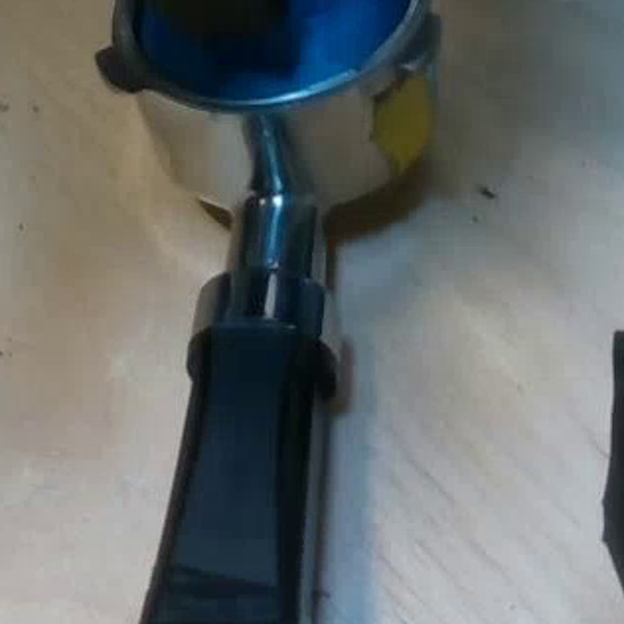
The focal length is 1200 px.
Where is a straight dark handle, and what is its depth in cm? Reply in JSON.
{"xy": [230, 573], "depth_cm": 17.5}
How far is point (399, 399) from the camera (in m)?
0.218
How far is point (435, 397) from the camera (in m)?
0.218
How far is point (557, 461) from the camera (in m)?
0.210
